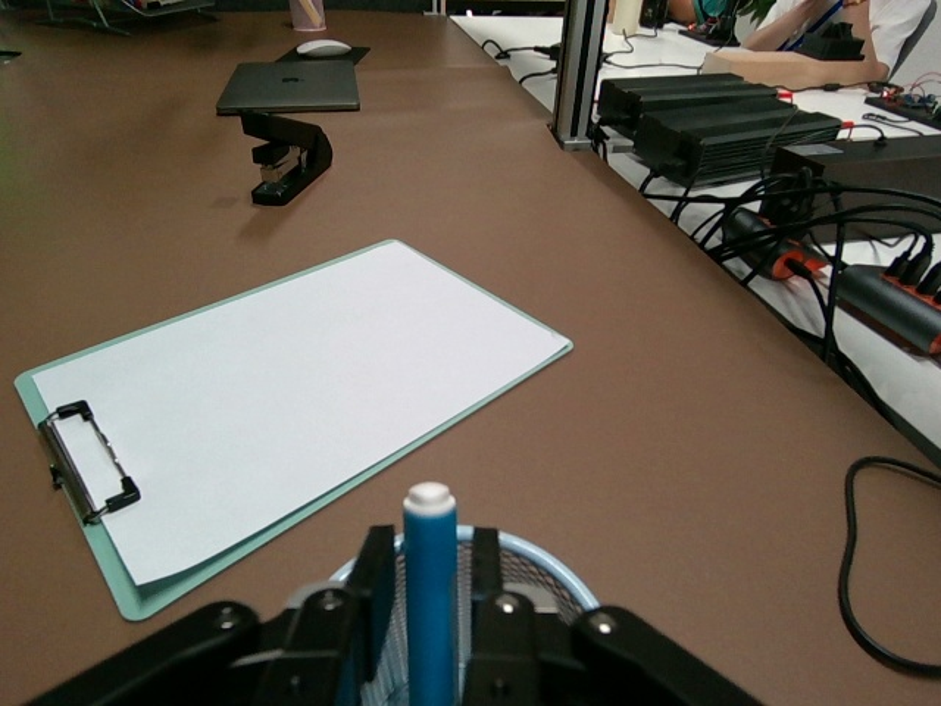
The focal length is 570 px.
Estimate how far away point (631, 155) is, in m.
0.781
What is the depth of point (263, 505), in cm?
29.3
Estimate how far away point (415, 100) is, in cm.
93.1
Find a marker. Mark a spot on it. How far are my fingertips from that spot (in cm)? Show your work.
Where the fingertips would meet: at (436, 562), depth ≈ 16.4 cm
Marker: at (430, 603), depth ≈ 15.6 cm
Ahead = object depth − fingertip depth = 15.6 − 16.4 = -0.8 cm
Right of the fingertips ≈ -0.1 cm
Down from the fingertips ≈ 0.8 cm
Distance = √(ahead² + right² + down²) = √((-0.8)² + (-0.1)² + 0.8²) = 1.1 cm
